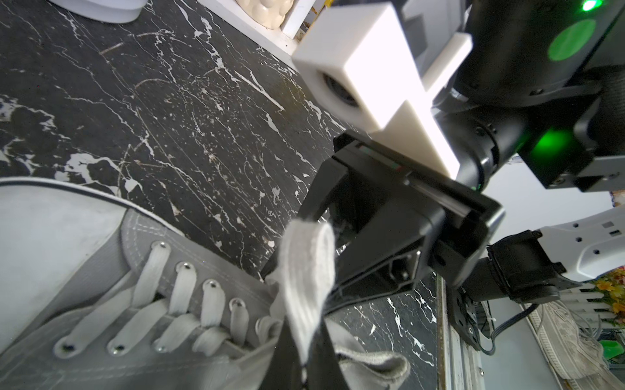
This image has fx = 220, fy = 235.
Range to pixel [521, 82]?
The depth is 12.6 cm.
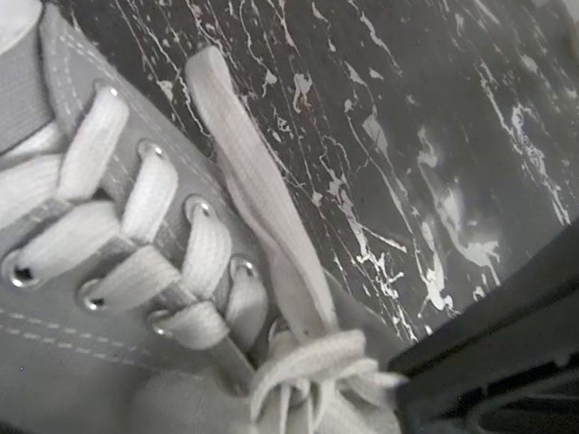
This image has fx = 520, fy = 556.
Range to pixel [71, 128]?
The depth is 10.5 cm.
